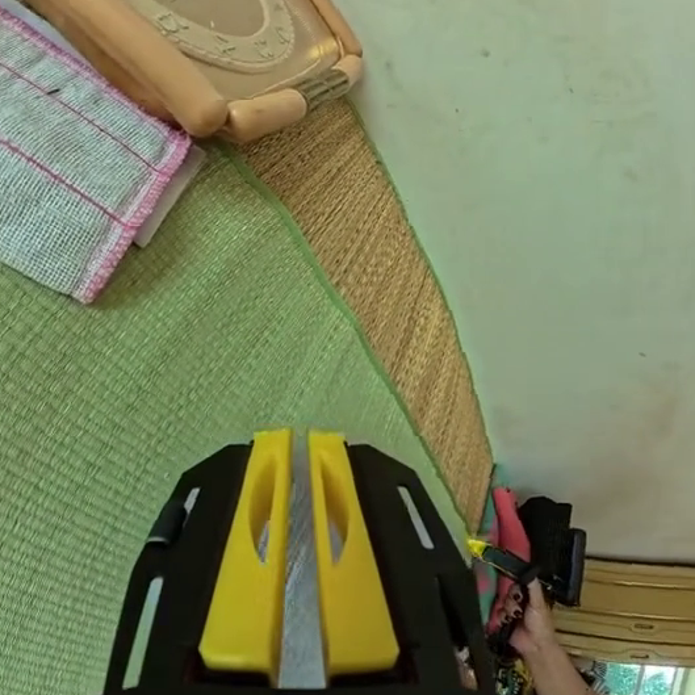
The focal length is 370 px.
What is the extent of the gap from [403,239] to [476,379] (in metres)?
0.32

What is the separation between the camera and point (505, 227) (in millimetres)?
445

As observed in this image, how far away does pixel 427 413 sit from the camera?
0.47 meters

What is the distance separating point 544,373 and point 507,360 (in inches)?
2.72

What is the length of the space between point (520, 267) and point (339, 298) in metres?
0.29

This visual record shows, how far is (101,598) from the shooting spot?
124 millimetres

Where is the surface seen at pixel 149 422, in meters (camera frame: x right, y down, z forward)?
(-0.100, 0.034, 0.168)

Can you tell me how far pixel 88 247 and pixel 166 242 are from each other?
54mm

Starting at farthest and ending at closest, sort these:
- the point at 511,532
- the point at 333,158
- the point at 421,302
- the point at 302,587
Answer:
1. the point at 511,532
2. the point at 421,302
3. the point at 333,158
4. the point at 302,587

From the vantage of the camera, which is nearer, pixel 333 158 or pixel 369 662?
pixel 369 662

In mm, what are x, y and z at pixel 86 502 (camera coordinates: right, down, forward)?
(-120, 65, 131)

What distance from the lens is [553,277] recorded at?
0.47 m

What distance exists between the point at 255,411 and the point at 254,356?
0.118 ft

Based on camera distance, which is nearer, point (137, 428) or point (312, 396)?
point (137, 428)

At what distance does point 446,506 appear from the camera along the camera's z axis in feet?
1.70

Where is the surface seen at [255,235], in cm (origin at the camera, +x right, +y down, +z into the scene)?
(-6.0, -7.7, 24.6)

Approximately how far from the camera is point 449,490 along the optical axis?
539 mm

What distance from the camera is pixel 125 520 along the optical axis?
146mm

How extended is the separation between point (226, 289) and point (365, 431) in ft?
0.62

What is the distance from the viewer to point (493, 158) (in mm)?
387

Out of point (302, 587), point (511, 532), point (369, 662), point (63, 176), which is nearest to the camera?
point (369, 662)

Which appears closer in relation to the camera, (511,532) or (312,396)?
(312,396)

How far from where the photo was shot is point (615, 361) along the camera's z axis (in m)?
0.51
